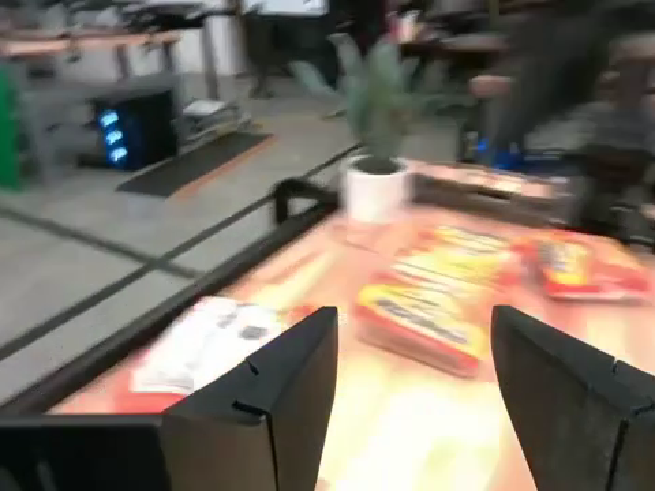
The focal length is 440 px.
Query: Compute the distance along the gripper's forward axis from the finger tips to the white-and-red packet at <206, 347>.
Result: 0.225 metres in the pointing direction.
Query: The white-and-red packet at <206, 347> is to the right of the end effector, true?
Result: No.
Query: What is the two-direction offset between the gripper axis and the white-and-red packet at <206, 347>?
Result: Move the gripper 0.152 metres left and 0.150 metres down.
